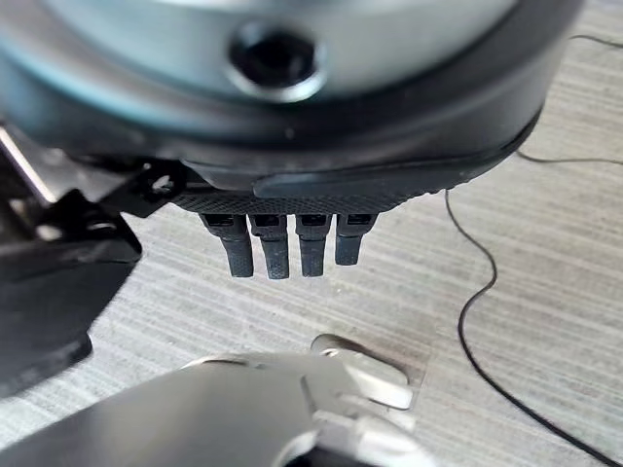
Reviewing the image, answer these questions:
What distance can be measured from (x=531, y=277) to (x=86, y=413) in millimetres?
718

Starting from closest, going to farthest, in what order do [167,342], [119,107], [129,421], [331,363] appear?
[119,107] → [129,421] → [331,363] → [167,342]

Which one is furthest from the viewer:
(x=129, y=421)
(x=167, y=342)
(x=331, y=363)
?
(x=167, y=342)

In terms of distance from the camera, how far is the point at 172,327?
0.72 m

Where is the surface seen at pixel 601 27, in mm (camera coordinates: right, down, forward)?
(664, -494, 649)

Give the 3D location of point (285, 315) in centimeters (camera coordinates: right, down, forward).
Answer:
(-5.7, 16.4, 66.7)

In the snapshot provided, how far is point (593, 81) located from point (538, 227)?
0.36 meters

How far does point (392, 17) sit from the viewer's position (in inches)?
1.78

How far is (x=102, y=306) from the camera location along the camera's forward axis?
0.09 m

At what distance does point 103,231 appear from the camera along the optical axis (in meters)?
0.07

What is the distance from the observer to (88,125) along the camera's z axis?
0.156 ft

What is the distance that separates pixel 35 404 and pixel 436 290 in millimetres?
1069

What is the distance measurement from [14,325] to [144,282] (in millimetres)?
775

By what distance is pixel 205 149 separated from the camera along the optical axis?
2.10 inches

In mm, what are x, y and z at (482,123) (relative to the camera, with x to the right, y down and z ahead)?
(34, -24, 59)

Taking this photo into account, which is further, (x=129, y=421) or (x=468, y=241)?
(x=468, y=241)

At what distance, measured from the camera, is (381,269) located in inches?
25.09

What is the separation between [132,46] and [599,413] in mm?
839

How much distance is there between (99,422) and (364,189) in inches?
3.97

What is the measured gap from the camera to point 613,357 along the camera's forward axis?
552 mm

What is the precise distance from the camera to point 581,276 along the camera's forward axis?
58.0 centimetres

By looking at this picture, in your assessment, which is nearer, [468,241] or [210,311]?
[468,241]

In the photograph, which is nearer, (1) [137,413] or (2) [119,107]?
(2) [119,107]
